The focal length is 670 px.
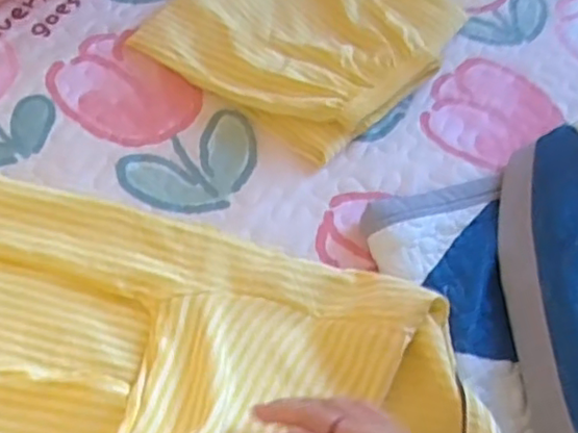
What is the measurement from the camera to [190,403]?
46.5cm

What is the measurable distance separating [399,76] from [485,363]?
28.6 cm

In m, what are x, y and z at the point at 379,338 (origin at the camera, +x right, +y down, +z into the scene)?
(0.068, 0.093, 0.514)

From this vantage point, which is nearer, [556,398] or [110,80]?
[556,398]

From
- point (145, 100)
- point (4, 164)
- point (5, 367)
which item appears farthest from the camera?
point (145, 100)

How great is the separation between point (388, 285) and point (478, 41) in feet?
1.13

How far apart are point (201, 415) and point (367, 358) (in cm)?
13.5

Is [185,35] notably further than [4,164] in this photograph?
Yes

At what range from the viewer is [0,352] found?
49.4 centimetres

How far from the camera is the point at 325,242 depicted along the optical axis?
59.4cm

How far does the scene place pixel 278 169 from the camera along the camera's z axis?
0.63 m

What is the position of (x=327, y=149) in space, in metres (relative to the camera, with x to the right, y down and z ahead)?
(0.035, -0.063, 0.629)

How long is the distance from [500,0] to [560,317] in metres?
0.42

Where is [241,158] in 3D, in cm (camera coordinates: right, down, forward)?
(-4.5, -5.4, 62.9)

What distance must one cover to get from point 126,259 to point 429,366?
0.827ft

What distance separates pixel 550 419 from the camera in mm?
499

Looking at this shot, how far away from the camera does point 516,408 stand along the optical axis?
1.723ft

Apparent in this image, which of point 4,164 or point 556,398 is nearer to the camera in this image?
point 556,398

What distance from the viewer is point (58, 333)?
20.20 inches

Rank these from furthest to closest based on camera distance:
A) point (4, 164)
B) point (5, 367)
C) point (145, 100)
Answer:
point (145, 100)
point (4, 164)
point (5, 367)

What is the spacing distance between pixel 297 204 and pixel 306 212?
0.038 feet

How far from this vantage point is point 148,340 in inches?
20.37

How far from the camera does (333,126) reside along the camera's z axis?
62.3cm
